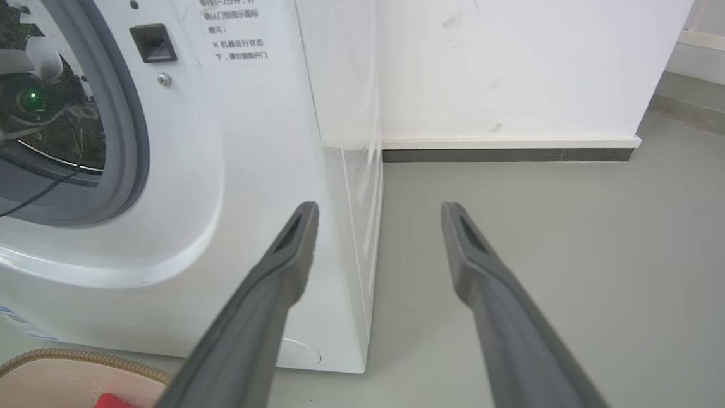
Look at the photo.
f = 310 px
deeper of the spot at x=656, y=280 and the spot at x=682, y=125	The spot at x=682, y=125
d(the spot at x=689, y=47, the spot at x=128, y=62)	62.7 in
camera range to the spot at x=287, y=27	6.3 in
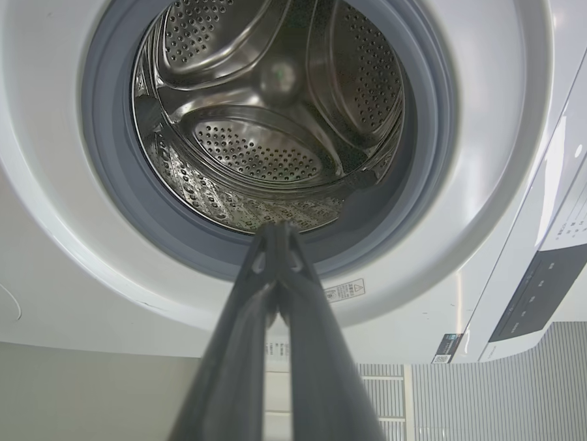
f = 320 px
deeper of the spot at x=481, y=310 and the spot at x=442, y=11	The spot at x=481, y=310
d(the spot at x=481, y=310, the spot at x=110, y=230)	17.7 in
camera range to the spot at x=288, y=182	29.7 in
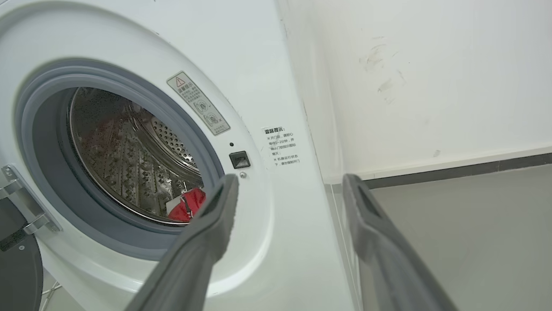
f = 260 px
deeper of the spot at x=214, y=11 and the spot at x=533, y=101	The spot at x=533, y=101
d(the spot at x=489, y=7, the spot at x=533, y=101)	12.3 in
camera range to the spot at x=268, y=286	16.6 in
